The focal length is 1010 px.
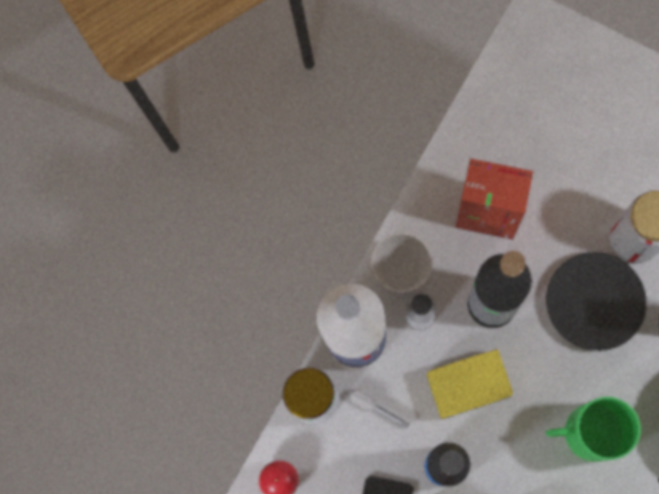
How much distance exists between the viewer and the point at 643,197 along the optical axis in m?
1.407

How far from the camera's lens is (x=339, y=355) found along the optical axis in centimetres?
138.5

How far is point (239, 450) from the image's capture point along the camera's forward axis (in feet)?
7.391

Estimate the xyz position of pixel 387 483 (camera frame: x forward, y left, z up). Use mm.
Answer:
(1477, -86, -349)

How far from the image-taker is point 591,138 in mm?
1587

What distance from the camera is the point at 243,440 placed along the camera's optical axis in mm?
2257

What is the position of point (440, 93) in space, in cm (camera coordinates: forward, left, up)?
(241.6, -26.6, 36.8)

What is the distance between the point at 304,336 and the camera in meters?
2.302

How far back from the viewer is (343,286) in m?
1.313

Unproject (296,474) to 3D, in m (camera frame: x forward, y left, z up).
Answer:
(1.462, 0.048, -0.329)

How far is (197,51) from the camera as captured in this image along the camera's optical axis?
2482 millimetres

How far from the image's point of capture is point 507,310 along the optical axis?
1374 millimetres
